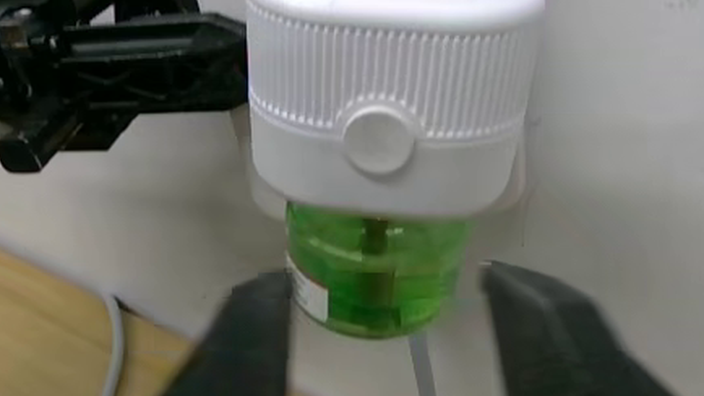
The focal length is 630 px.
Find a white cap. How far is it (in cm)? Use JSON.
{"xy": [394, 41], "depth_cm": 9.9}
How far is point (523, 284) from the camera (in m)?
0.090
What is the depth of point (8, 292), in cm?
47.8
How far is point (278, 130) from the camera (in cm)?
11.4
